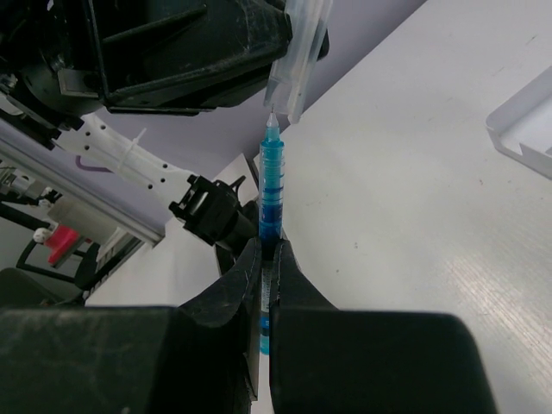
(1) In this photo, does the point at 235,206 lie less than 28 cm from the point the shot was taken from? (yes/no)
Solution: no
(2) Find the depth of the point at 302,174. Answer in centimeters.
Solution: 60.5 cm
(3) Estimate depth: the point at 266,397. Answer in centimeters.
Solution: 7.4 cm
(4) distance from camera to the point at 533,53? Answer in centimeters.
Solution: 42.7 cm
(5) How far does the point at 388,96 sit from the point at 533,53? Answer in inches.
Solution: 8.0 in
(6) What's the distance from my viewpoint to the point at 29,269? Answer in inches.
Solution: 65.2 in
